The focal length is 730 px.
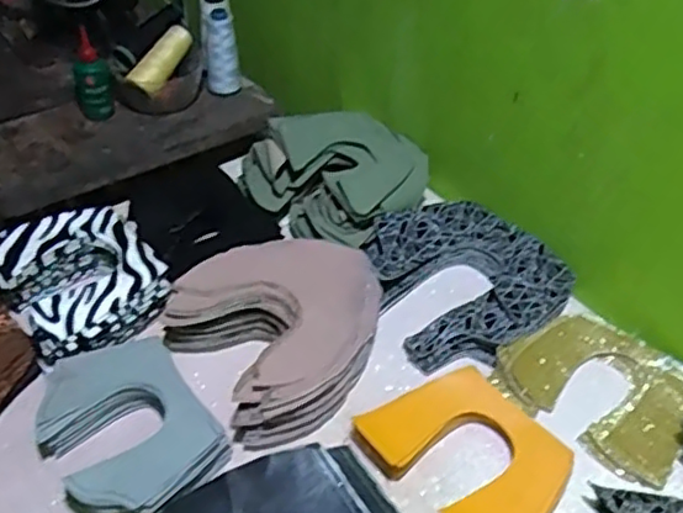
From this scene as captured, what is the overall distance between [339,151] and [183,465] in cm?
39.6

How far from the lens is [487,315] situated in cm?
68.7

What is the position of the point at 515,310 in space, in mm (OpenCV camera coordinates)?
(163, 50, 686)

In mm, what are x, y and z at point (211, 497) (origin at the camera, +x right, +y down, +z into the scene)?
(-98, 182, 554)

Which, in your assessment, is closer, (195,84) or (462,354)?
(462,354)

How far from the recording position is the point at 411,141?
2.759ft

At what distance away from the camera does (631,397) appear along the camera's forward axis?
0.64 m

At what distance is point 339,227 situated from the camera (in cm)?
74.7

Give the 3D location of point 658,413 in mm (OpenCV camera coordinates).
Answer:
(272, 134, 626)

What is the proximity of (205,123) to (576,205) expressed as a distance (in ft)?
1.66

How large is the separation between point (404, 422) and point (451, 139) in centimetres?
33.9

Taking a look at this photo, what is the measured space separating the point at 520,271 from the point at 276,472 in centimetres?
31.1

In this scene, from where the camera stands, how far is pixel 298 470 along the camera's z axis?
56.0cm

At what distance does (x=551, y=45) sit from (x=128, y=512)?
0.53 meters

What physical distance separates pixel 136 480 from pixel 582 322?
1.391 feet

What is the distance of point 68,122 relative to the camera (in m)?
0.93

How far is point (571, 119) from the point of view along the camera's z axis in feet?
2.19

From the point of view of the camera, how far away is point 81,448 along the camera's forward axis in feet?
2.00

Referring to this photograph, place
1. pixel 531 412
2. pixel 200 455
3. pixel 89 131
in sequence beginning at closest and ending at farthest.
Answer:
pixel 200 455 < pixel 531 412 < pixel 89 131

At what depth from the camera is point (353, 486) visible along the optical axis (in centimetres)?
55.4

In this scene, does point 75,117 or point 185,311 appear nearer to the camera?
point 185,311

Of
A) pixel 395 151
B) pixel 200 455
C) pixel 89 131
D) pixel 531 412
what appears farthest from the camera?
pixel 89 131

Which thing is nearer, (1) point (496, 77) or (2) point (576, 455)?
(2) point (576, 455)
